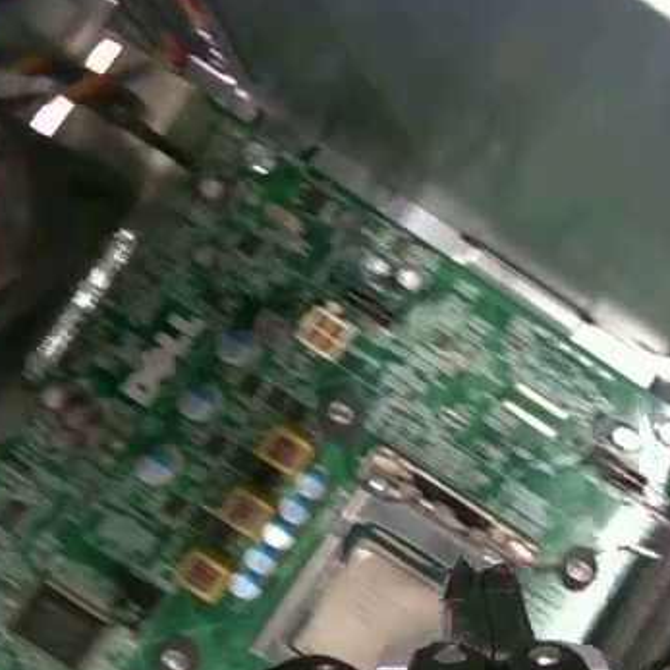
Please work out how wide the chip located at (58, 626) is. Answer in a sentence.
The real width of the chip located at (58, 626) is roughly 0.020 meters.
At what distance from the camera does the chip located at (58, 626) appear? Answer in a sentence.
The distance from the camera to the chip located at (58, 626) comes out to 0.191 meters.
